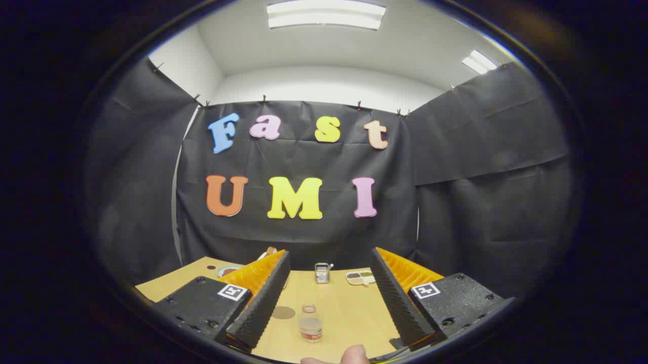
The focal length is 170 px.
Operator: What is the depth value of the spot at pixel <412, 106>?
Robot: 1.478 meters.
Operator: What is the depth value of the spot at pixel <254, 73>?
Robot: 1.483 meters.
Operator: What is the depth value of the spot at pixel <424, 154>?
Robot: 1.078 meters.
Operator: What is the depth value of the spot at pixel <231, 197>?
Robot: 0.992 meters.
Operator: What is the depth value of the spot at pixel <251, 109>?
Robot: 1.188 meters.
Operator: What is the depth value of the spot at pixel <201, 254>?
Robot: 0.851 meters.
